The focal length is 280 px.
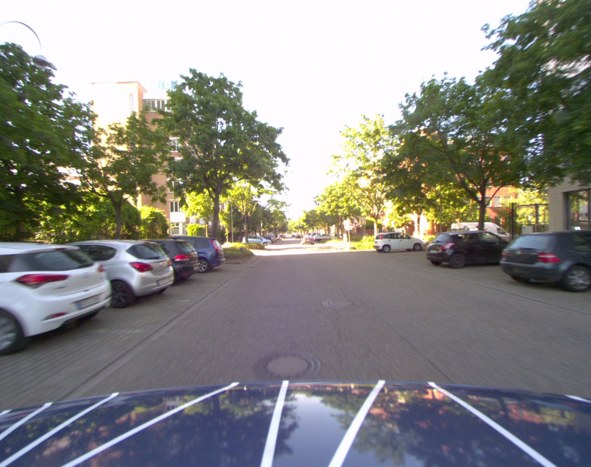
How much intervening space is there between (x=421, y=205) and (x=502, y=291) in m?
21.6

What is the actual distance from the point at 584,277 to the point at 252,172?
13.4 metres

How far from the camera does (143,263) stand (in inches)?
249

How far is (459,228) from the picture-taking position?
34.5 meters

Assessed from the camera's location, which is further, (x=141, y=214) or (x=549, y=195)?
(x=141, y=214)

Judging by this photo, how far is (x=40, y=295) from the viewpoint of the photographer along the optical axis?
3.73 meters

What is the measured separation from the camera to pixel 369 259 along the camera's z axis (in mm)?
18326

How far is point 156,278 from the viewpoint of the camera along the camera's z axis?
660 cm

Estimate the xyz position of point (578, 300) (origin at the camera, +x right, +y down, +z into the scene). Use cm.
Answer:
(644, 154, 670)

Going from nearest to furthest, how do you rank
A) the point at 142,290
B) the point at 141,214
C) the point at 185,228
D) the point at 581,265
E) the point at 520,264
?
the point at 142,290 → the point at 581,265 → the point at 520,264 → the point at 141,214 → the point at 185,228

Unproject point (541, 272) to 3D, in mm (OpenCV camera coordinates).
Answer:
(5915, 932, 7073)

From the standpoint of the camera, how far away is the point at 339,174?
26.6 m

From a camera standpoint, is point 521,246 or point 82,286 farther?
point 521,246

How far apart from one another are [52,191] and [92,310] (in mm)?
13087

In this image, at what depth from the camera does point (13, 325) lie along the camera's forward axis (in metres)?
3.49

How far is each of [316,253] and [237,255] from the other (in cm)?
859

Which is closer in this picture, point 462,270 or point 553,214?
point 462,270

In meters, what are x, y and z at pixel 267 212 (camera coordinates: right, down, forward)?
(-7.79, -5.64, 75.24)

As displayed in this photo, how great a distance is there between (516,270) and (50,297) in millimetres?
9941

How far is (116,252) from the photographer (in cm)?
614

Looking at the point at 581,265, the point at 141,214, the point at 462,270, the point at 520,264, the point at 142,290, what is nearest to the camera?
the point at 142,290

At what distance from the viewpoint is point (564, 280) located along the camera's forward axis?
6710mm

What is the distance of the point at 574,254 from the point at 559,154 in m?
3.40
